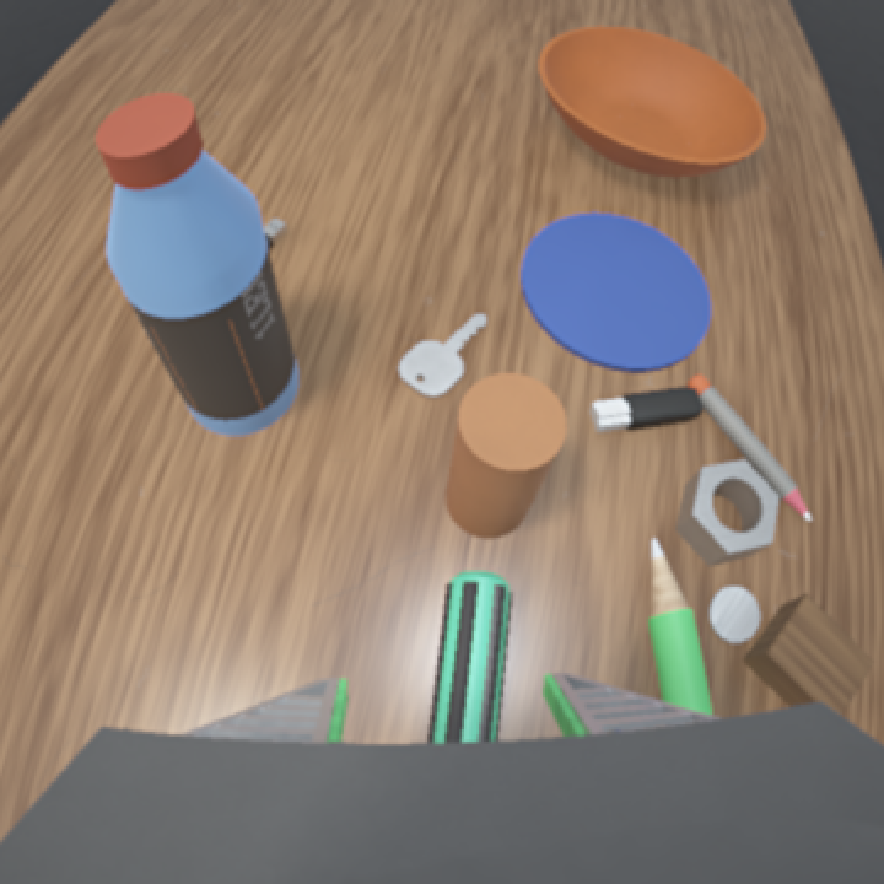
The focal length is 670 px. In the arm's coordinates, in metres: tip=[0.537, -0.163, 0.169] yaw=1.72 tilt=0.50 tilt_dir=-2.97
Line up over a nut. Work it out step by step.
Nut: pixel (747, 504)
Spot straight below the gripper: (425, 713)
Gap right in the picture ≈ 0.142 m
Gap up in the picture ≈ 0.079 m
Picture right, in the arm's axes = (cos(yaw), sin(yaw)) = (cos(1.72), sin(1.72)) = (-0.149, 0.989)
Picture up, in the arm's axes = (-sin(yaw), cos(yaw)) = (-0.989, -0.149)
Move = gap right * picture right + gap up * picture up = 0.142 * (-0.149, 0.989) + 0.079 * (-0.989, -0.149) = (-0.099, 0.129) m
New position = tip + move = (0.537, -0.163) + (-0.099, 0.129) = (0.438, -0.034) m
Distance to move = sqrt((-0.099)^2 + 0.129^2) = 0.163 m
Lined up to begin with (within 0.02 m)? 0.163 >= 0.02, so no
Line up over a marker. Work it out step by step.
Marker: pixel (676, 639)
Spot straight below the gripper: (425, 713)
Gap right in the picture ≈ 0.095 m
Gap up in the picture ≈ 0.022 m
Picture right, in the arm's axes = (cos(yaw), sin(yaw)) = (cos(1.72), sin(1.72)) = (-0.149, 0.989)
Picture up, in the arm's axes = (-sin(yaw), cos(yaw)) = (-0.989, -0.149)
Move = gap right * picture right + gap up * picture up = 0.095 * (-0.149, 0.989) + 0.022 * (-0.989, -0.149) = (-0.036, 0.091) m
New position = tip + move = (0.537, -0.163) + (-0.036, 0.091) = (0.501, -0.072) m
Distance to move = sqrt((-0.036)^2 + 0.091^2) = 0.098 m
Lined up to begin with (within 0.02 m)? 0.098 >= 0.02, so no
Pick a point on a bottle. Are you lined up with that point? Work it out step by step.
Bottle: pixel (197, 266)
Spot straight below the gripper: (425, 713)
Gap right in the picture ≈ -0.072 m
Gap up in the picture ≈ 0.123 m
Picture right, in the arm's axes = (cos(yaw), sin(yaw)) = (cos(1.72), sin(1.72)) = (-0.149, 0.989)
Picture up, in the arm's axes = (-sin(yaw), cos(yaw)) = (-0.989, -0.149)
Move = gap right * picture right + gap up * picture up = -0.072 * (-0.149, 0.989) + 0.123 * (-0.989, -0.149) = (-0.111, -0.090) m
New position = tip + move = (0.537, -0.163) + (-0.111, -0.090) = (0.426, -0.253) m
Distance to move = sqrt((-0.111)^2 + (-0.090)^2) = 0.143 m
Lined up (within 0.02 m)? 0.143 >= 0.02, so no
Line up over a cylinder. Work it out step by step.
Cylinder: pixel (502, 453)
Spot straight below the gripper: (425, 713)
Gap right in the picture ≈ 0.023 m
Gap up in the picture ≈ 0.076 m
Picture right, in the arm's axes = (cos(yaw), sin(yaw)) = (cos(1.72), sin(1.72)) = (-0.149, 0.989)
Picture up, in the arm's axes = (-sin(yaw), cos(yaw)) = (-0.989, -0.149)
Move = gap right * picture right + gap up * picture up = 0.023 * (-0.149, 0.989) + 0.076 * (-0.989, -0.149) = (-0.079, 0.011) m
New position = tip + move = (0.537, -0.163) + (-0.079, 0.011) = (0.458, -0.152) m
Distance to move = sqrt((-0.079)^2 + 0.011^2) = 0.080 m
Lined up to begin with (within 0.02 m)? 0.080 >= 0.02, so no
